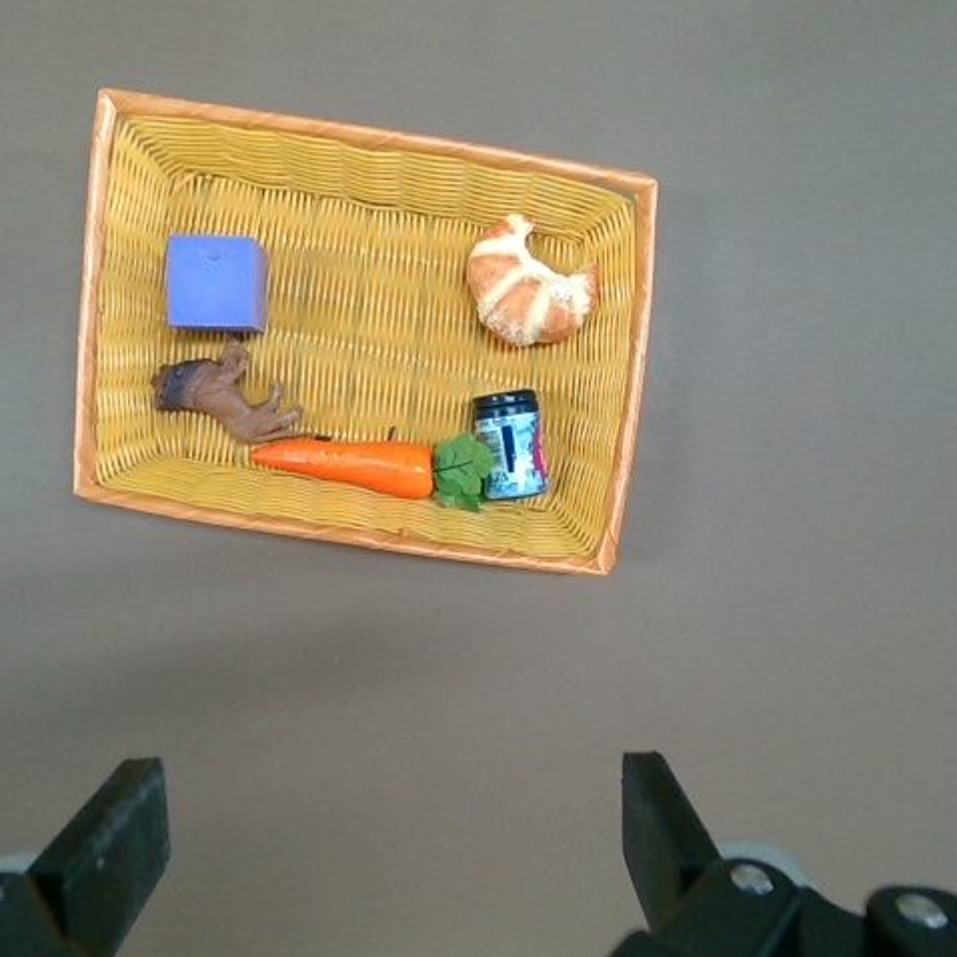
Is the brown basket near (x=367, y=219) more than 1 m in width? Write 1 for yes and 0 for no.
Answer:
0
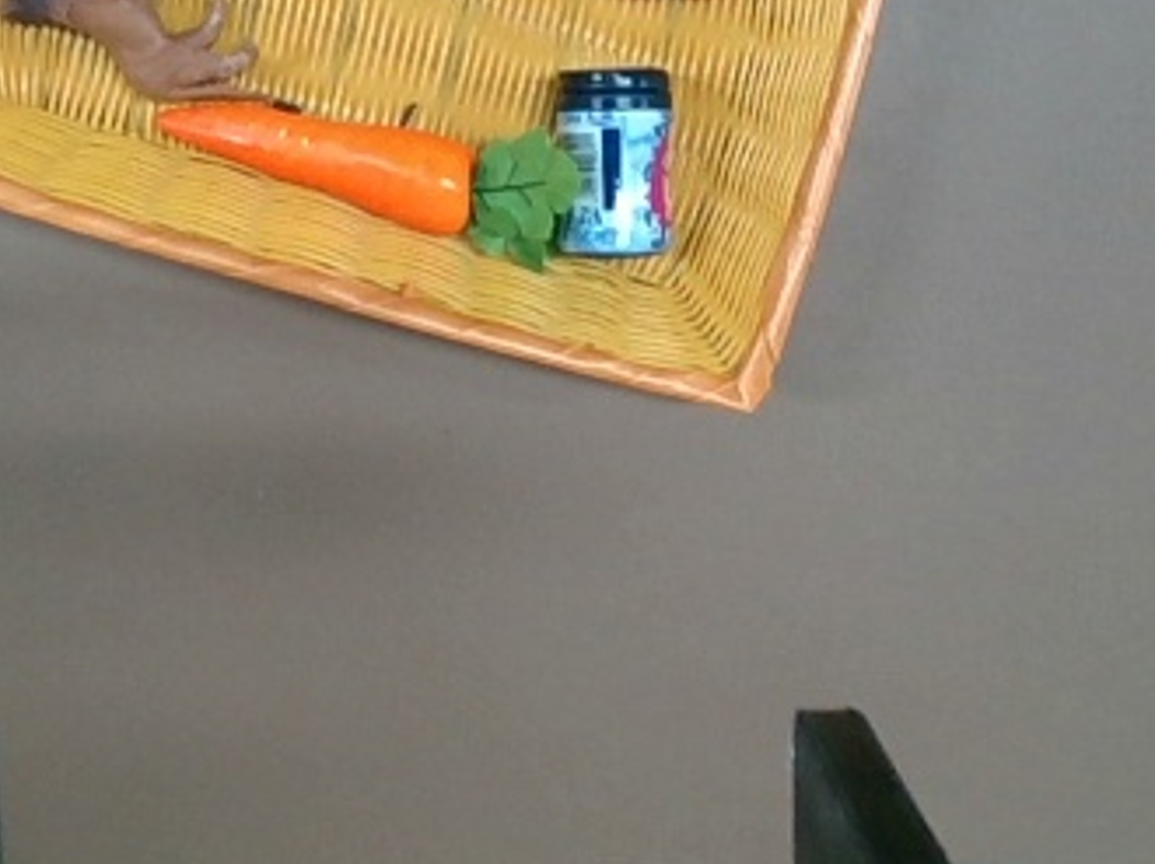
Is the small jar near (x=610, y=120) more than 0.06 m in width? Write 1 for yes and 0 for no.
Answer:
0
